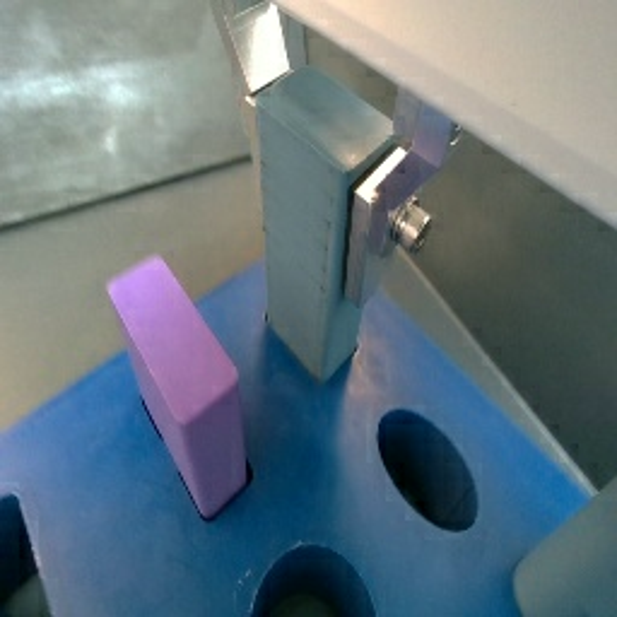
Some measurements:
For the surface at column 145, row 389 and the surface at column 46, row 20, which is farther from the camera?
The surface at column 46, row 20

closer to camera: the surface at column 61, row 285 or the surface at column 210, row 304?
The surface at column 210, row 304

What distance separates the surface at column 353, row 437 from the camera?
162 mm

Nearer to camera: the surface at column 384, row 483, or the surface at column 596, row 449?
The surface at column 384, row 483

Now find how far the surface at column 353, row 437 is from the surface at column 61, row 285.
221 mm

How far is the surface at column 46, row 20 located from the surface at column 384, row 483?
355 mm

